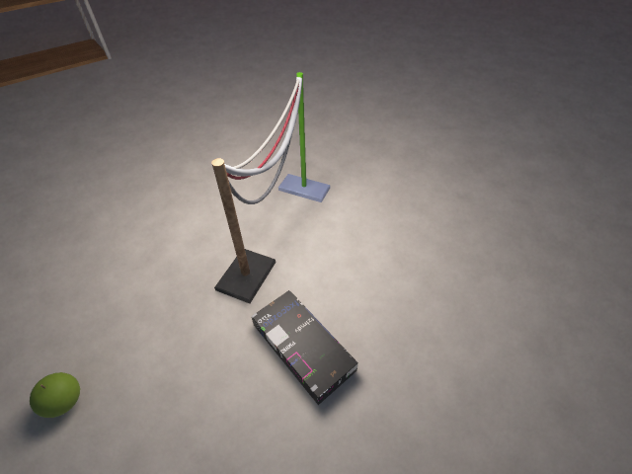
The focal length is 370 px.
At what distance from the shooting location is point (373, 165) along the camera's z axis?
101.5 centimetres

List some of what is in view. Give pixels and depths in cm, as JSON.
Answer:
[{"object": "box", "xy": [304, 346], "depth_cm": 63.4}]

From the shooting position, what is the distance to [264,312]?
678 mm

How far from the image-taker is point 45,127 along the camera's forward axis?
3.765ft

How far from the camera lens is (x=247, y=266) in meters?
0.739

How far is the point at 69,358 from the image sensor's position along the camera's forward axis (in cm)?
65.8

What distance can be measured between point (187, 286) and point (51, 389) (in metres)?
0.271

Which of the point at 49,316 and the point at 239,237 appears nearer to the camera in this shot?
the point at 239,237

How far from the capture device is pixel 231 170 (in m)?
0.584

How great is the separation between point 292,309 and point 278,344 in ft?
0.231

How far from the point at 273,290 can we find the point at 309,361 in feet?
0.599

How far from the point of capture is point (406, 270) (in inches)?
30.77

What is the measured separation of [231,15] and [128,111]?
0.891 meters

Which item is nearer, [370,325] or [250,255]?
[370,325]

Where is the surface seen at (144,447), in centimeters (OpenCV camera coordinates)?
(-26.0, 32.0, 56.5)

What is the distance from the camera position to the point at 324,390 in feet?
1.921

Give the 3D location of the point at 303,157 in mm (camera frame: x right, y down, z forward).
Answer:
(-29, -185, 867)

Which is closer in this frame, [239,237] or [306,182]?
[239,237]
